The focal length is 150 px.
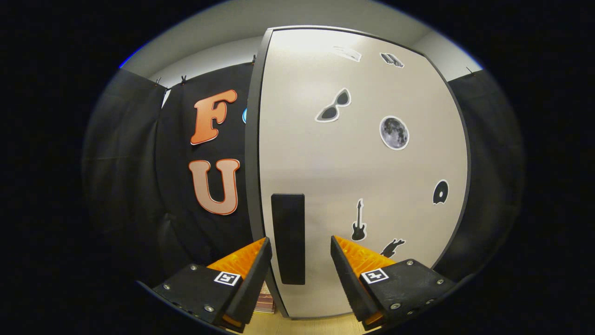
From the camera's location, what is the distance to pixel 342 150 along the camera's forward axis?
0.498 feet

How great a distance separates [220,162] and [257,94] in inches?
22.56

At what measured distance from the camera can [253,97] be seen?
143 millimetres

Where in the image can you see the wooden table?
(302, 322)

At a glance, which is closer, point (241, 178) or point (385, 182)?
point (385, 182)

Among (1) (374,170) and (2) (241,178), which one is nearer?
(1) (374,170)

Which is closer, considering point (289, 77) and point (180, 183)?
point (289, 77)

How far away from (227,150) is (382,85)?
2.144 ft

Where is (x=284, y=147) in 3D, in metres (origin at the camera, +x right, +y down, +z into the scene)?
(-0.016, -0.027, 0.150)

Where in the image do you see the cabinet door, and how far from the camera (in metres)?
[362,177], 0.153 metres

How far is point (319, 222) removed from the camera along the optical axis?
0.155 metres

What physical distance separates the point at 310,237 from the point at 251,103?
18.7 cm

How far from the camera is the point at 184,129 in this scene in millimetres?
619

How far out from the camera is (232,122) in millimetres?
628

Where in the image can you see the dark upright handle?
[288, 237]

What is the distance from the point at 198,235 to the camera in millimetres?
657

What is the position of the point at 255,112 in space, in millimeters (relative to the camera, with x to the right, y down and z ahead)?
(-47, -71, 144)

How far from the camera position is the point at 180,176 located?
2.068ft

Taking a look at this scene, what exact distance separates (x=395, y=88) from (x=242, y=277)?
287 mm

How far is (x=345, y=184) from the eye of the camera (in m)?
0.154
